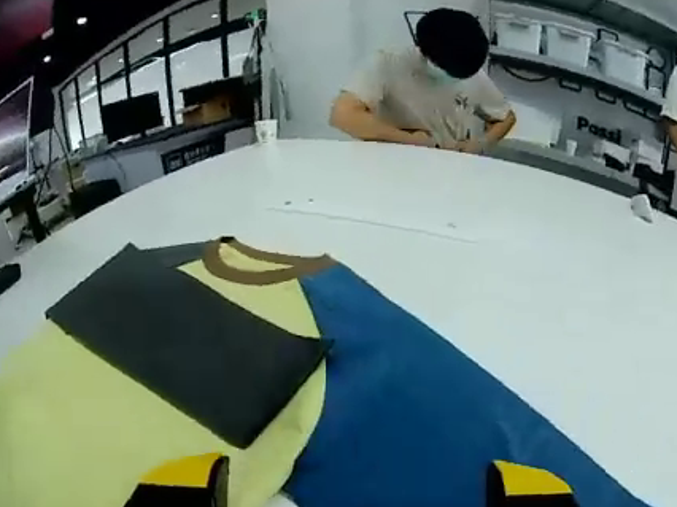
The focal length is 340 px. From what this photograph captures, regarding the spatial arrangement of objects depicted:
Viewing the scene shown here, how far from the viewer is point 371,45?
230.6 centimetres

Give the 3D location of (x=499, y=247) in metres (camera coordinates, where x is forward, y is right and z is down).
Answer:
(0.358, 0.185, -0.013)

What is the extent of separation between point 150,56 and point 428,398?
5026mm

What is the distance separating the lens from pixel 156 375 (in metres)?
0.192

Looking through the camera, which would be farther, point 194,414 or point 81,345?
point 81,345

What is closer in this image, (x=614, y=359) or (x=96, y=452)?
(x=96, y=452)

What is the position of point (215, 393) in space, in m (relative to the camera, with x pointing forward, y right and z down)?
(0.181, -0.075, 0.082)

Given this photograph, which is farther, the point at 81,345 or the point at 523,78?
the point at 523,78

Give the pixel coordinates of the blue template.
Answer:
[453, 453]

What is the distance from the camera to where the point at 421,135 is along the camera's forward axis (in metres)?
1.001

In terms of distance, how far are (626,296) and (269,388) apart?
14.72 inches

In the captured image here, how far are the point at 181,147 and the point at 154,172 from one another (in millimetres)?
245

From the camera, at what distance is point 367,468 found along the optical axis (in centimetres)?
14.0

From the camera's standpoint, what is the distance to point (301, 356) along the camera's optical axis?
20.5 centimetres

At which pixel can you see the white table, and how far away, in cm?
[517,278], 29.8 cm

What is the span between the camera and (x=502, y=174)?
0.709 meters

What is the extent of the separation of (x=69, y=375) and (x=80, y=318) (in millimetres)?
76

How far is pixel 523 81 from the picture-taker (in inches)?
76.52

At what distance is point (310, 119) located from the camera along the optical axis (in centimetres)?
246.7
